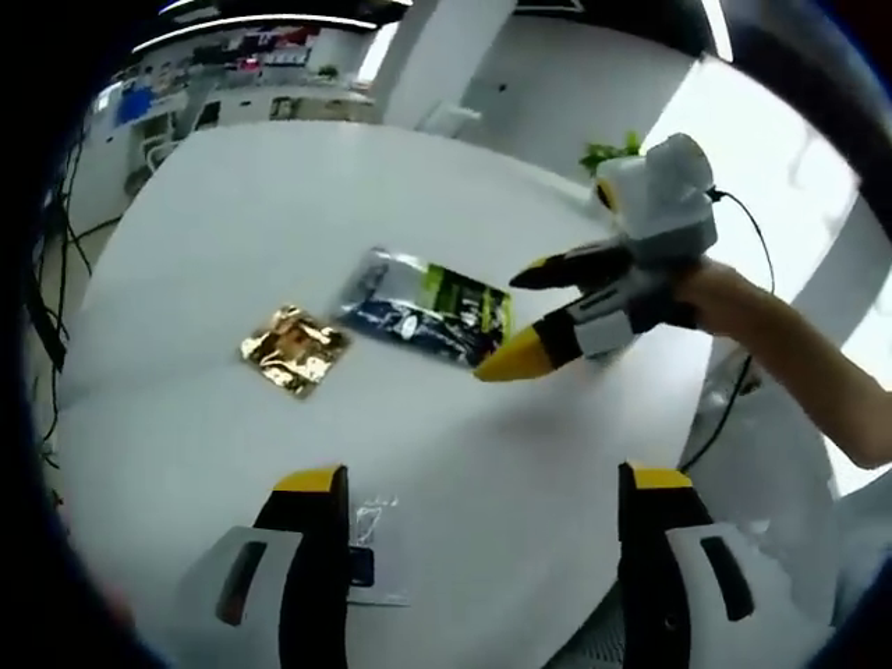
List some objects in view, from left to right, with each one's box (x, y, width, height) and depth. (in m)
1. gold foil packet: [241, 305, 109, 94]; 0.176 m
2. clear plastic bag: [348, 496, 62, 110]; 0.130 m
3. white chair: [415, 103, 67, 35]; 1.006 m
4. green potted plant: [580, 131, 61, 47]; 0.884 m

